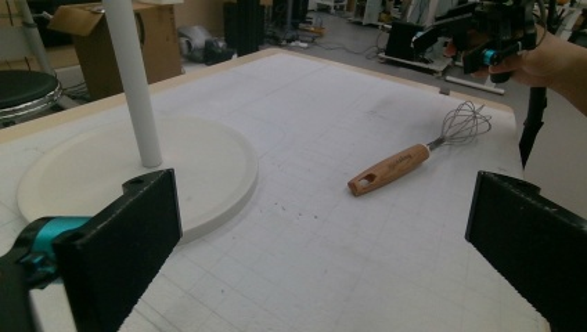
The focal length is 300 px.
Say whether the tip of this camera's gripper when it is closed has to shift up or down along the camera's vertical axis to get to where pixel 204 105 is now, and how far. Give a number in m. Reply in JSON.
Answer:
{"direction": "up", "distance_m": 0.098}

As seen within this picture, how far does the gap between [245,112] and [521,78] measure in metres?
0.379

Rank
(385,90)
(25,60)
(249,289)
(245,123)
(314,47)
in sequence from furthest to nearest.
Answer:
(314,47) → (25,60) → (385,90) → (245,123) → (249,289)

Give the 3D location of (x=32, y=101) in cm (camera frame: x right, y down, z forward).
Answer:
(-80.3, -19.7, 91.9)

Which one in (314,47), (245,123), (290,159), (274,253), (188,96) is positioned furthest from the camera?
(314,47)

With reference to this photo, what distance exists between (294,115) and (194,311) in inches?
12.92

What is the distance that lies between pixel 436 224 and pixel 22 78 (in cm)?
134.0

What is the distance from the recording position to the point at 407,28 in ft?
9.497

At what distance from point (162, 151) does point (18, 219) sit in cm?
12.8

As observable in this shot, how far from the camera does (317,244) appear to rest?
24.4cm

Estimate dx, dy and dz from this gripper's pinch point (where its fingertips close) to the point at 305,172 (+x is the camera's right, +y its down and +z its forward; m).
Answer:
(0.004, 0.001, 0.220)

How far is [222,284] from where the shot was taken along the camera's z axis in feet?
0.665

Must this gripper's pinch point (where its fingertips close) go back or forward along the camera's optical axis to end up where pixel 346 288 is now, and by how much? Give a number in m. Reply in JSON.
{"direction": "forward", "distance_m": 0.098}

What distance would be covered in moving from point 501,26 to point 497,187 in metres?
0.369

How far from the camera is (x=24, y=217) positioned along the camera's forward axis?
0.224 m

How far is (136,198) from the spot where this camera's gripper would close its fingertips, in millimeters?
63

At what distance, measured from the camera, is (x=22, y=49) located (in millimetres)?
1620

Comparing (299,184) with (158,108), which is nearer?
(299,184)

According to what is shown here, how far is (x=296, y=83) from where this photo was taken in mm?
589

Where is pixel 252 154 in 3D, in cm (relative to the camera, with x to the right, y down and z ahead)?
(-4.3, -1.2, 32.9)

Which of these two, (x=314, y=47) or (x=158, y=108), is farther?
(x=314, y=47)

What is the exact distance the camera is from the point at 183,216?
0.239 metres

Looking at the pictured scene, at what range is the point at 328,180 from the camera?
323mm

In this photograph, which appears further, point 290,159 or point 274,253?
point 290,159

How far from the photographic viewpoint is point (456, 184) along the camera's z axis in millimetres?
340

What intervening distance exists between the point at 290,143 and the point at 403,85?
1.323 ft

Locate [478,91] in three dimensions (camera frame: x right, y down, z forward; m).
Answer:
(1.744, -0.688, 2.787)
